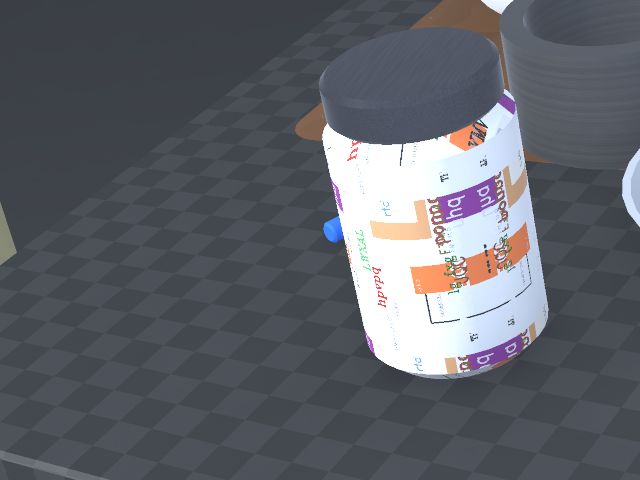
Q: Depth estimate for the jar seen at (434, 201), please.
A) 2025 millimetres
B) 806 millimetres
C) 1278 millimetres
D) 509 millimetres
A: D)
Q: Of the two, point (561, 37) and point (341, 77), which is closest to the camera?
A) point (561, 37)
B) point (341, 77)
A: B)
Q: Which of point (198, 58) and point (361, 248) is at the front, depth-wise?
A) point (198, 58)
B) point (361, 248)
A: B)
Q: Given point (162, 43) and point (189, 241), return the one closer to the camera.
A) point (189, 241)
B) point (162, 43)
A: A)
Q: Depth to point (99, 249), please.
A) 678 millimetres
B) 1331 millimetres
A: A)
